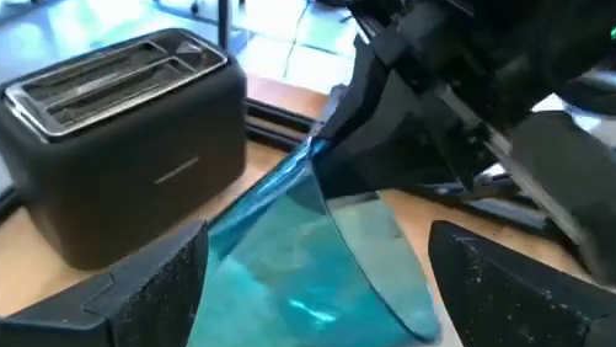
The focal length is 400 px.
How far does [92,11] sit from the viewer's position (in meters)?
2.632

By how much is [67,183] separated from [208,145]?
153mm

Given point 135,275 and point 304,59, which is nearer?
point 135,275

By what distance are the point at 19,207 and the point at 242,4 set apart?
2.728 metres

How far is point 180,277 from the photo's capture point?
83 millimetres

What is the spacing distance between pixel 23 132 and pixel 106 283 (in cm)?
32.5

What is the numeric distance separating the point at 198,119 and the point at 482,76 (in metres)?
0.302

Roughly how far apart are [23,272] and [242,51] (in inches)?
90.29

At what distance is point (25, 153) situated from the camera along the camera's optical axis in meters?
0.313

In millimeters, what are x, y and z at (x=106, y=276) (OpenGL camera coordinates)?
(-36, -18, -69)

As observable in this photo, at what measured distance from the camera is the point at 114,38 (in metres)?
2.431

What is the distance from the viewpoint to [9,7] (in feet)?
8.057

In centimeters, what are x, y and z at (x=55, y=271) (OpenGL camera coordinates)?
(-27.4, -10.7, -41.4)

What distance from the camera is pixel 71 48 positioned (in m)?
2.282

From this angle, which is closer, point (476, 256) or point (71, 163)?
point (476, 256)

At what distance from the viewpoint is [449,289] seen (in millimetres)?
98

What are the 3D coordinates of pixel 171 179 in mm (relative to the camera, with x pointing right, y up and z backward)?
(-145, -6, -414)

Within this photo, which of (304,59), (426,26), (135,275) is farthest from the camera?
(304,59)

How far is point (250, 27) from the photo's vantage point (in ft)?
9.020

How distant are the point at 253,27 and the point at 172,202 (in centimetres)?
256.1

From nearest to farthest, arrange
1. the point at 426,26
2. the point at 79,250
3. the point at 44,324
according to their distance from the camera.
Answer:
the point at 44,324
the point at 426,26
the point at 79,250

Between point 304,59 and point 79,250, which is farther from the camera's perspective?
point 304,59

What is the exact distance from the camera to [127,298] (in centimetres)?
6.2
